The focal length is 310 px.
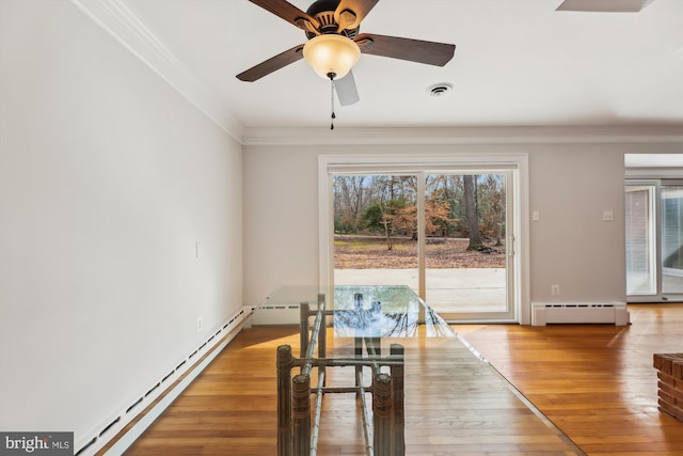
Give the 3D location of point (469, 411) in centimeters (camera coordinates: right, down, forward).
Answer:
(55, 79, 133)

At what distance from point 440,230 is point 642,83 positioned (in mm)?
2174

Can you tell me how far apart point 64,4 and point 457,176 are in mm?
3684

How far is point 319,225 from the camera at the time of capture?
12.3 ft

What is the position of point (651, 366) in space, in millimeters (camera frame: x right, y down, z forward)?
(2581, 1155, 2574)

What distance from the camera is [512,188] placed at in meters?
3.84

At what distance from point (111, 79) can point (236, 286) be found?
93.2 inches

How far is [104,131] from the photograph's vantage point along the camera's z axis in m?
1.53

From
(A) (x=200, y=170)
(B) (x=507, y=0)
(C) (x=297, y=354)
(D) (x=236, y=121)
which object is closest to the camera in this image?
(C) (x=297, y=354)

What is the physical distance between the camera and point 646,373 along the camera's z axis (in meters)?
2.48

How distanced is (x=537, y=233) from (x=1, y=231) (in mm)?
4444

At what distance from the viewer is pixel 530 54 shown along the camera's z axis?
2090 mm

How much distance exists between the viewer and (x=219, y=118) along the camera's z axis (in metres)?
2.96

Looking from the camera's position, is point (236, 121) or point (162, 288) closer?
point (162, 288)

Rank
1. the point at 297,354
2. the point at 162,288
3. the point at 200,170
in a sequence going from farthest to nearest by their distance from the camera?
the point at 200,170, the point at 162,288, the point at 297,354

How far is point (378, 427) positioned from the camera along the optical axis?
103cm

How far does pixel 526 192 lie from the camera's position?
12.2 feet

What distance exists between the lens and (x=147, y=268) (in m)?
1.89

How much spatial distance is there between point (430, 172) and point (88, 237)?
11.0 feet

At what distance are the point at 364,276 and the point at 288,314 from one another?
1883 millimetres

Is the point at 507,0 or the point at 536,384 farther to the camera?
the point at 536,384

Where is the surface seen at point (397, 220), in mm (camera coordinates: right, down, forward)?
(692, -92, 3820)

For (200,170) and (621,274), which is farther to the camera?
(621,274)
